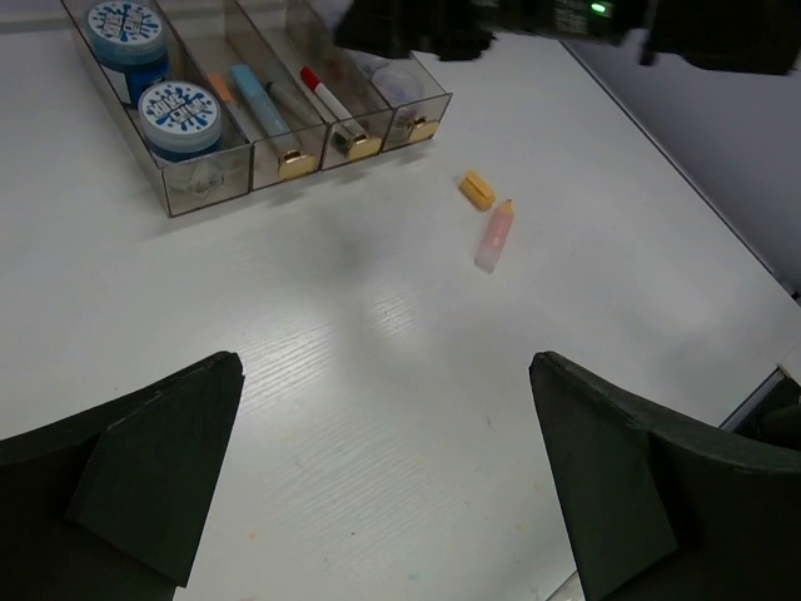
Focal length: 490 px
> Compute the lateral displacement of the orange marker near (493,241) from the center of the fingertips. No need to be exact.
10 cm right, roughly.
> Does the TCP fall short of the orange marker near (493,241) after 60 cm along its heading? Reply YES or NO.
NO
